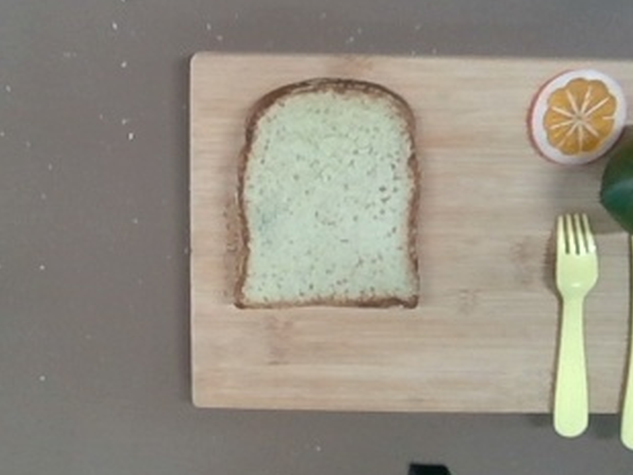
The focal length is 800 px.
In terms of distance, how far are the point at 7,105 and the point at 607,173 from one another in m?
0.36

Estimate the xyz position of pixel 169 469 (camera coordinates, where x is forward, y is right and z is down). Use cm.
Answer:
(57.5, -10.8, 16.8)

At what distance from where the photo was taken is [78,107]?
0.48m

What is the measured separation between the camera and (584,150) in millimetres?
498

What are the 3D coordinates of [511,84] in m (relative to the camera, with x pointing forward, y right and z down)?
(0.485, 0.115, -0.092)

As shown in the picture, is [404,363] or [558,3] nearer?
[558,3]

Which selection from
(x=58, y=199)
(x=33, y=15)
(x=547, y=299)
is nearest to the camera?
(x=33, y=15)

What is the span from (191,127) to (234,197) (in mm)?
51

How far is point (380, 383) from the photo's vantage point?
1.795 feet

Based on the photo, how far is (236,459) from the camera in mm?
575

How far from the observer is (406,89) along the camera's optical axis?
0.48 meters

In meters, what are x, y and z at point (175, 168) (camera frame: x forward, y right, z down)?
(0.499, -0.091, -0.044)

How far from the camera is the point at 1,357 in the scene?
0.53m

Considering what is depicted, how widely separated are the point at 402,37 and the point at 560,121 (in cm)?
10.7

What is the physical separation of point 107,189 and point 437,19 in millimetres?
231

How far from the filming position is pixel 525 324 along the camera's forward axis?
21.29 inches

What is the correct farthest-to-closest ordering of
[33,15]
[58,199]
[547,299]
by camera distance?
[547,299] > [58,199] > [33,15]

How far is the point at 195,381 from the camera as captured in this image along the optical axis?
535 mm

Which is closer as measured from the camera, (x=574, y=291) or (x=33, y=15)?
(x=33, y=15)

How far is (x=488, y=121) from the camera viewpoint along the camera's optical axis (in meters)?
0.49

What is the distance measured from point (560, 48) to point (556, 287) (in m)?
0.15

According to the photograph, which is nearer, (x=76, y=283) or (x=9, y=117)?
(x=9, y=117)

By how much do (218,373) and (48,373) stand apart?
12.0 centimetres
